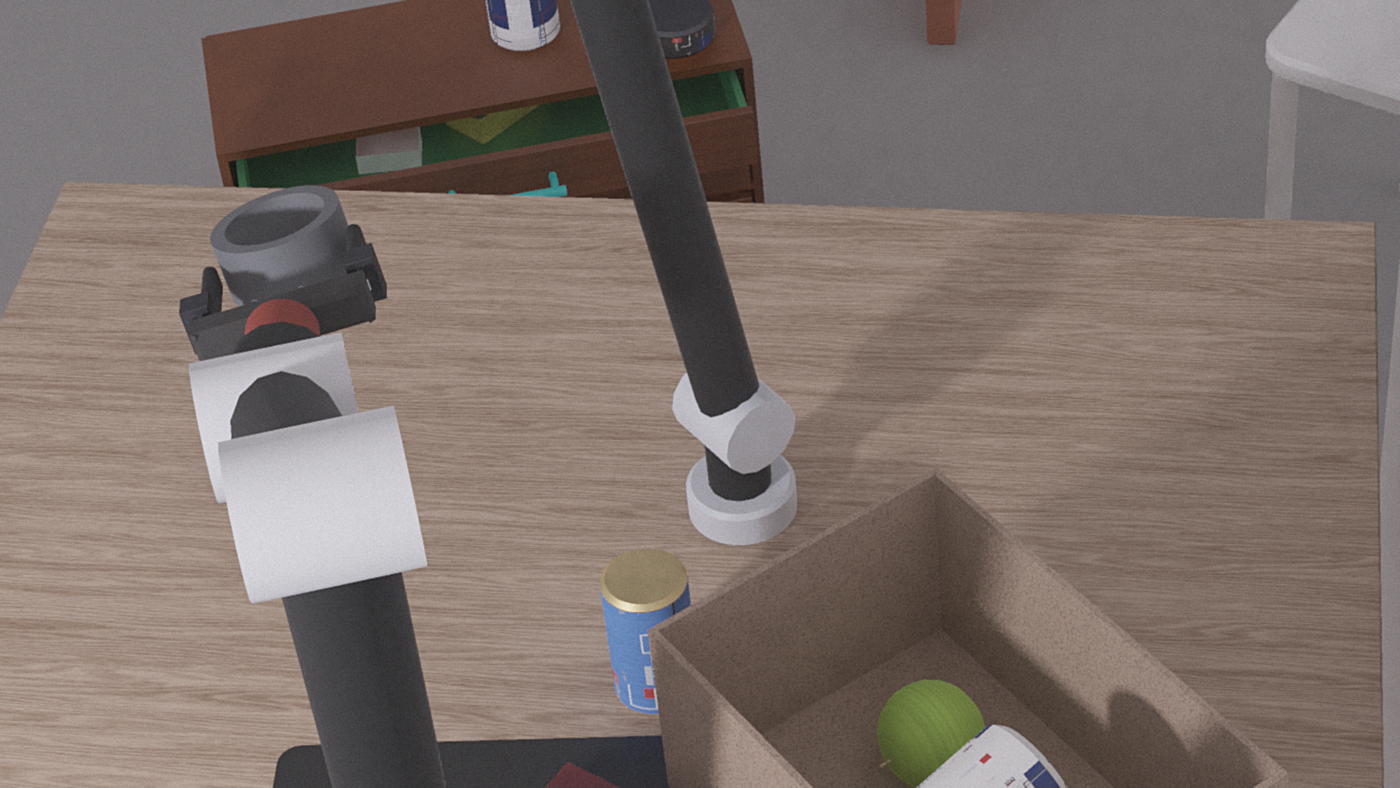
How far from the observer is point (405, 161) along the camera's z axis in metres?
3.395

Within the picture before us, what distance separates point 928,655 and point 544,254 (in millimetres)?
605

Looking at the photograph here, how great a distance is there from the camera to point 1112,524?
2.507 m

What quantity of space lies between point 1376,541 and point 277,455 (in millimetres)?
1061

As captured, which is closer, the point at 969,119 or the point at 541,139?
the point at 541,139

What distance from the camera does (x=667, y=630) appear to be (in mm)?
2233

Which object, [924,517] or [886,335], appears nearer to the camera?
[924,517]

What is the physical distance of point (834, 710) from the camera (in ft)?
7.811

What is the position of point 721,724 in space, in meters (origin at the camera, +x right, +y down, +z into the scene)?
(0.015, 0.231, 2.188)

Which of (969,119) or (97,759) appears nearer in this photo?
(97,759)

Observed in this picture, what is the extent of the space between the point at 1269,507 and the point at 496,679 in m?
0.632

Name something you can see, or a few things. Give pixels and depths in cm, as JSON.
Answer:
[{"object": "can", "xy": [635, 610], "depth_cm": 231.5}]

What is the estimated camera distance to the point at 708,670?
2.287 m

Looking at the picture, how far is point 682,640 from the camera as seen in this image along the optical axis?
88.57 inches

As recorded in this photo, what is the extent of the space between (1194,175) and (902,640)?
5.121ft

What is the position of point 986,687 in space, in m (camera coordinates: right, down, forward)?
(0.218, 0.223, 2.385)

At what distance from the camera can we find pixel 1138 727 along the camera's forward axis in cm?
222.7

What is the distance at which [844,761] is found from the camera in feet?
7.686
